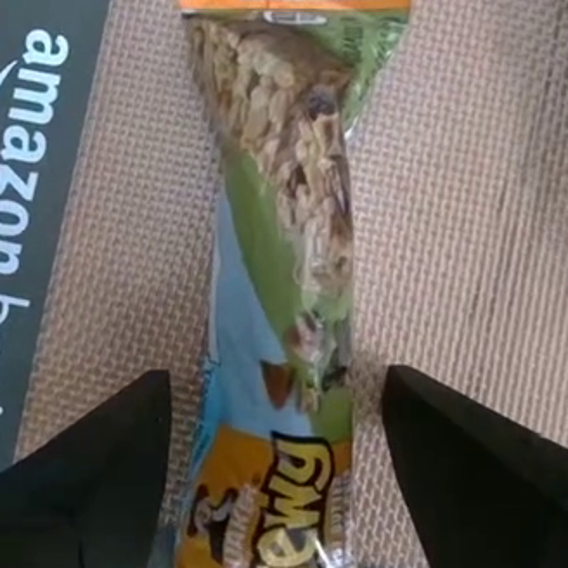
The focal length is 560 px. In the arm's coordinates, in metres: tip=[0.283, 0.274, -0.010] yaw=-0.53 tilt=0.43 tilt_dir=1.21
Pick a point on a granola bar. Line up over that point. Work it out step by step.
Granola bar: at (290, 310)
Where the gripper would land: (281, 390)
Offset right in the picture ≈ 0.002 m
Offset up in the picture ≈ 0.015 m
Picture right, in the arm's axes = (cos(yaw), sin(yaw)) = (cos(-0.53), sin(-0.53)) = (0.863, -0.506)
Picture up, in the arm's axes = (-sin(yaw), cos(yaw)) = (0.506, 0.863)
Move = offset right × picture right + offset up × picture up = 0.002 × (0.863, -0.506) + 0.015 × (0.506, 0.863) = (0.009, 0.012) m
Goal = tip + move = (0.283, 0.274) + (0.009, 0.012) = (0.292, 0.286) m
Length of the move = √(0.009² + 0.012²) = 0.015 m
Lined up to begin with (within 0.02 m)? 0.015 < 0.02, so yes
